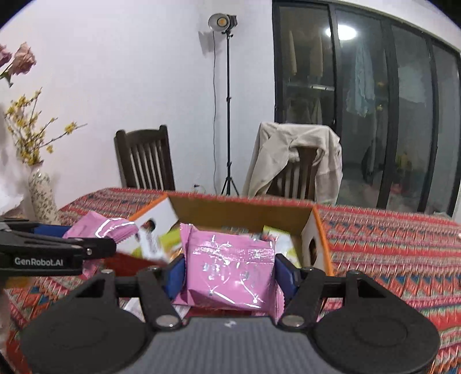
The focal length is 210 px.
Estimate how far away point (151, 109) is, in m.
1.010
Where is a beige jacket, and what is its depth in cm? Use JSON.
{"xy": [277, 140], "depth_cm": 118.6}
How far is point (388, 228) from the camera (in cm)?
44.7
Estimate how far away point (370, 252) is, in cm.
36.7
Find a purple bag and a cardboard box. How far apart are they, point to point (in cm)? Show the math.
Purple bag: pixel (229, 270), depth ~ 12.4 cm
Cardboard box: pixel (295, 217), depth ~ 42.4 cm
Gap across the image ~ 13.2 cm
Depth gap = 42.4 - 12.4 = 30.0 cm
Distance = sqrt(gap across the image**2 + depth gap**2) = sqrt(13.2**2 + 30.0**2) = 32.8 cm
